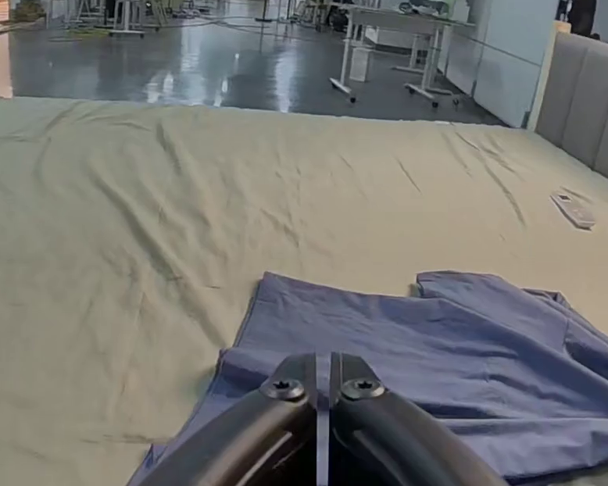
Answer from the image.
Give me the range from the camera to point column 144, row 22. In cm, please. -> 559 centimeters, roughly.
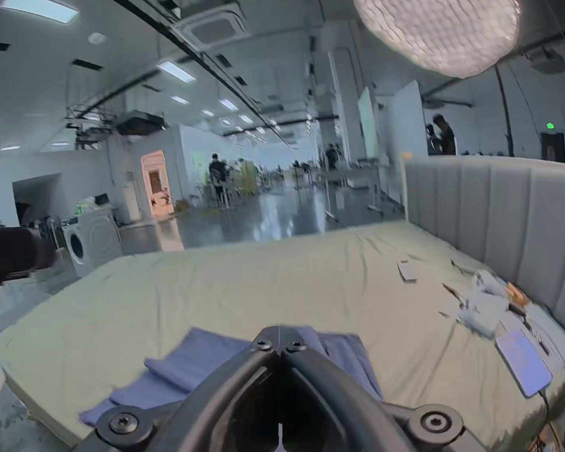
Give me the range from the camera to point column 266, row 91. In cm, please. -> 749 centimeters, roughly.
